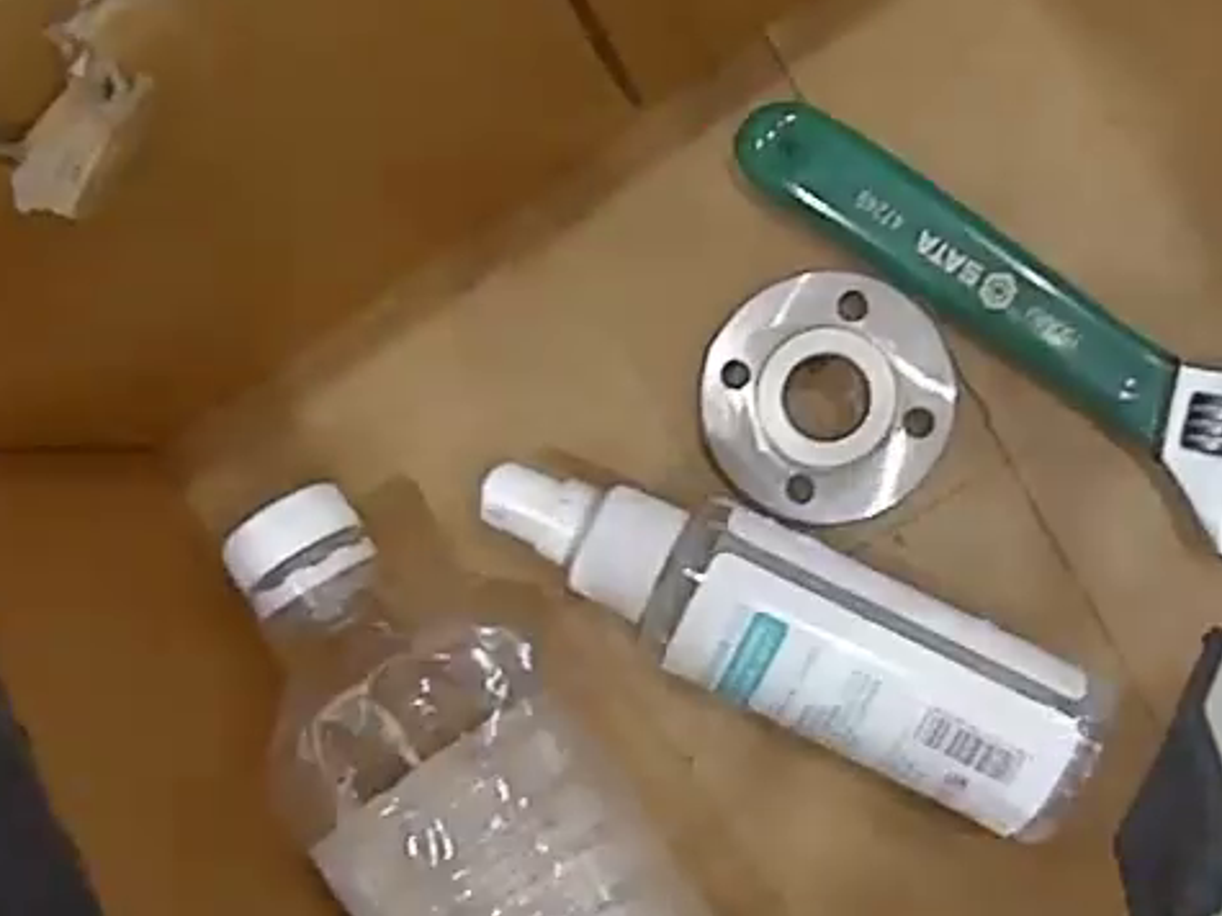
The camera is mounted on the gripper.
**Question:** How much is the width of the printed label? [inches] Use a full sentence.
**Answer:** Measured across, the printed label comes to 1.4 inches.

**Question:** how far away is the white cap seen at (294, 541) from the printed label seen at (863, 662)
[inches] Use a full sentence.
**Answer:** The actual distance between the printed label and the white cap is close to 4.9 inches.

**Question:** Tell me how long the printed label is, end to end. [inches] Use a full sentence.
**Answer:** In the real world, the longest dimension of the printed label is about 3.3 inches.

